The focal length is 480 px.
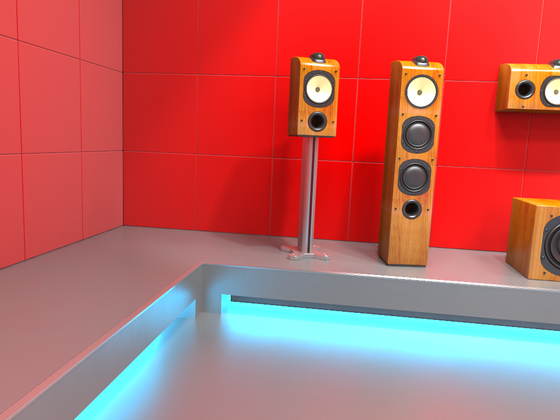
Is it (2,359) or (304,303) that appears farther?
(304,303)

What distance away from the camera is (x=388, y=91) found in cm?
290

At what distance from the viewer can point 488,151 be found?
2.86m

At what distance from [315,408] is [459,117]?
1.99 metres

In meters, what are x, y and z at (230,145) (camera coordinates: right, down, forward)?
(-0.31, -0.41, 3.08)

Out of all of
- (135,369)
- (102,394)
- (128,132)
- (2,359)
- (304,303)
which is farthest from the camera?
(128,132)

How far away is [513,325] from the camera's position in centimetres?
240

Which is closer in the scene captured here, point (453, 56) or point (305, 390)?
point (305, 390)

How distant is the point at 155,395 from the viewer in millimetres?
1621

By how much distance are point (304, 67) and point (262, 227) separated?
3.69 feet

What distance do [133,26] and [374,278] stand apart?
7.13ft

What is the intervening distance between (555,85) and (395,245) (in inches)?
47.8

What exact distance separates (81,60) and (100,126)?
396 millimetres

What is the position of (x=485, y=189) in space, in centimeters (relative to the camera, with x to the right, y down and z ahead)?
(123, -12, 289)

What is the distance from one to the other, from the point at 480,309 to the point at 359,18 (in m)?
1.77

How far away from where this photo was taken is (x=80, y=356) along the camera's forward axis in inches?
52.4

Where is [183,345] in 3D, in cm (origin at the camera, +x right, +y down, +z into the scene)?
(-40, 56, 202)

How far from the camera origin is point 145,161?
318 centimetres

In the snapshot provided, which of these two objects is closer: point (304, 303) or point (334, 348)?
point (334, 348)

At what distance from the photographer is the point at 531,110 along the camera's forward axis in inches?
104

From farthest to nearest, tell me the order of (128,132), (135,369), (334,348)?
(128,132)
(334,348)
(135,369)

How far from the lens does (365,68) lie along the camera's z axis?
2.90 metres

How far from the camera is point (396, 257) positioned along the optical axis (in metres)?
2.47
